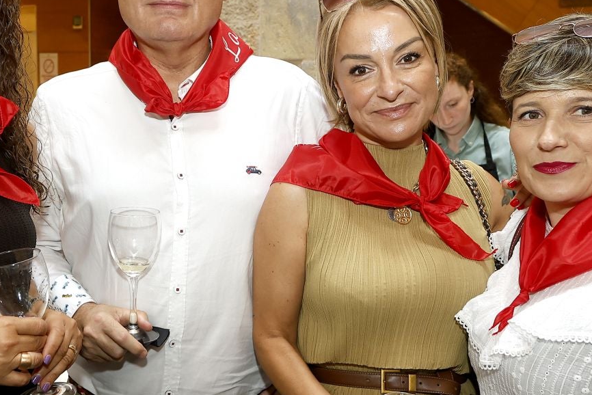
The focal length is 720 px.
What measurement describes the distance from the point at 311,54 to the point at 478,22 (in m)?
5.85

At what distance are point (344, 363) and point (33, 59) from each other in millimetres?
8124

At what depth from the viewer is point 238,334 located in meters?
1.78

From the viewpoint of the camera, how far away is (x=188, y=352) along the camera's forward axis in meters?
1.73

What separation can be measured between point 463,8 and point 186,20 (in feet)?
24.2

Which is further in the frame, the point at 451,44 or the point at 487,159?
the point at 451,44

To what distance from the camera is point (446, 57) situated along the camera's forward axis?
1.76m

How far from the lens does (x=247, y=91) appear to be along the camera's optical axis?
1.90 m

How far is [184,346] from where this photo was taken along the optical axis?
68.2 inches

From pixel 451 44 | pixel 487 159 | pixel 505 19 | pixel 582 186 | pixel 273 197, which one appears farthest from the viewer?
pixel 451 44

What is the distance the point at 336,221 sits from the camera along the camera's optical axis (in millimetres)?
1652

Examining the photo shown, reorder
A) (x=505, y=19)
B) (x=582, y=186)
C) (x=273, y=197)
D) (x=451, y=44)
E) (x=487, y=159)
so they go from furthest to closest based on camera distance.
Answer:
(x=451, y=44) > (x=505, y=19) > (x=487, y=159) > (x=273, y=197) > (x=582, y=186)

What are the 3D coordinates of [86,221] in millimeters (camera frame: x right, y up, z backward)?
(-538, -62, -1785)

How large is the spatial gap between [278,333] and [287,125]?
1.85ft

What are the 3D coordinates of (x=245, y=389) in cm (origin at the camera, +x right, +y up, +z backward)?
(-13, -49, -181)

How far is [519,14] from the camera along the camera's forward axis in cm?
687

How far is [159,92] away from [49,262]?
0.53 metres

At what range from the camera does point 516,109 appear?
141cm

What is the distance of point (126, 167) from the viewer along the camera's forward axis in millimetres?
1767

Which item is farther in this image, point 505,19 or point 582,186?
point 505,19

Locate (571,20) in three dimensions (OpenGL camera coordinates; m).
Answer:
(0.50, 0.32, -1.39)

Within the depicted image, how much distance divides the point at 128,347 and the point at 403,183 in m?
0.75

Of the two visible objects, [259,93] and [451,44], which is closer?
[259,93]
